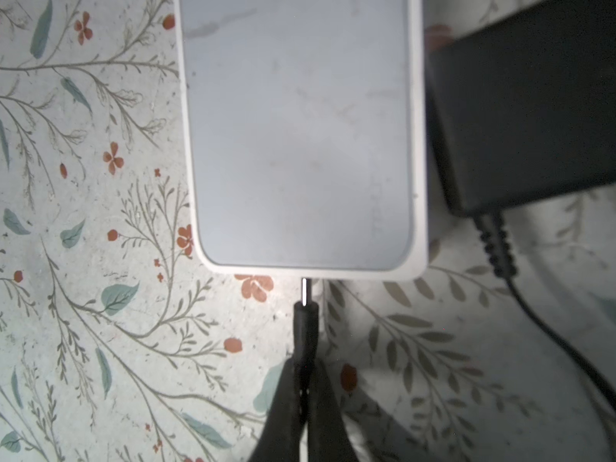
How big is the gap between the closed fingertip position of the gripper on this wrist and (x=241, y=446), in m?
0.050

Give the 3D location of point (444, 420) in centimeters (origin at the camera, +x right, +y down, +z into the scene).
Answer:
(4.3, 5.6, 8.3)

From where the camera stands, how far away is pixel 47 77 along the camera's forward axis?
13.9 centimetres

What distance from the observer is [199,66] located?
78 mm

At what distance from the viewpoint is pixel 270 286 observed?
3.98 inches

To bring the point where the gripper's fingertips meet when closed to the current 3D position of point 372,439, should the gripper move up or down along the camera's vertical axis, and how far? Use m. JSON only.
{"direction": "down", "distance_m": 0.019}

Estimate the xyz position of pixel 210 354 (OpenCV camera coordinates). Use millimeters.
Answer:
(-43, 51, 115)

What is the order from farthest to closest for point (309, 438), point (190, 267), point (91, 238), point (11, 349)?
point (11, 349), point (91, 238), point (190, 267), point (309, 438)

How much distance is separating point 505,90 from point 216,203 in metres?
0.075

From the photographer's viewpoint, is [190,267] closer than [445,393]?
No

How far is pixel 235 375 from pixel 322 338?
0.044 m

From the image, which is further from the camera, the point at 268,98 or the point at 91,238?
the point at 91,238

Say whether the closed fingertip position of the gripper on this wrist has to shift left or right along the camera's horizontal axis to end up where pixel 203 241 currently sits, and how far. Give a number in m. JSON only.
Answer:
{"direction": "left", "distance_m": 0.031}

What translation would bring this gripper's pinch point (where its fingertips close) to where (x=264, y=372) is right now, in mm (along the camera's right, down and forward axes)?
(-15, 5, 10)

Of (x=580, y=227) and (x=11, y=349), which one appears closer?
(x=580, y=227)

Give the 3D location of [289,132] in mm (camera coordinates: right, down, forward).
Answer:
(-5, -26, 72)

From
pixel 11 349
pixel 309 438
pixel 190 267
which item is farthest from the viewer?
pixel 11 349

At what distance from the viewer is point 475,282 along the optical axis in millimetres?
76

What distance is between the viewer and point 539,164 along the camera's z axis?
0.049m

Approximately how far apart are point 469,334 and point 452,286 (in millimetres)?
14

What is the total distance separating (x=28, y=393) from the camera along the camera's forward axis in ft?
0.579

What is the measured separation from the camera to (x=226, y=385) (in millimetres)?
113

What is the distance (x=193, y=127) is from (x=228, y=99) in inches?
0.57

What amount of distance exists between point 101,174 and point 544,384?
0.191 metres

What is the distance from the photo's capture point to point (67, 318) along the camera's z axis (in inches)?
5.99

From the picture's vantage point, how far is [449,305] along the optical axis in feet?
0.260

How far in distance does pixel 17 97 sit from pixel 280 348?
0.207 meters
